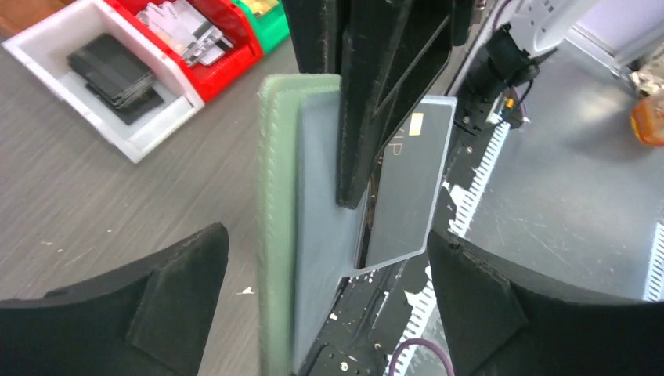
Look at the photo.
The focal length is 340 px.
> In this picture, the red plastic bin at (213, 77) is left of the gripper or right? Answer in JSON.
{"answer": "left"}
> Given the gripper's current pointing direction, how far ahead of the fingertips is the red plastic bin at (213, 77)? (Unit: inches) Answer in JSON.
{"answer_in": 13.1}
